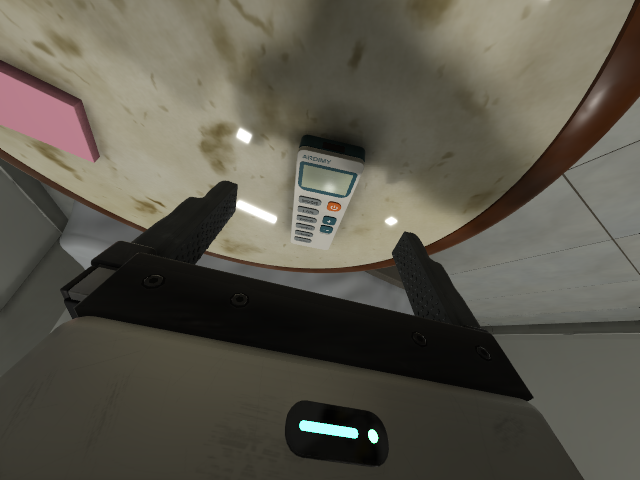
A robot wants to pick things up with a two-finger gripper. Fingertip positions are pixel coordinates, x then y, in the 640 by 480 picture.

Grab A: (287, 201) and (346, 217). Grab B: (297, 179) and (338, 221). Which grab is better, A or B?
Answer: A

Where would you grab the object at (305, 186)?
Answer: [[284, 196], [352, 211]]

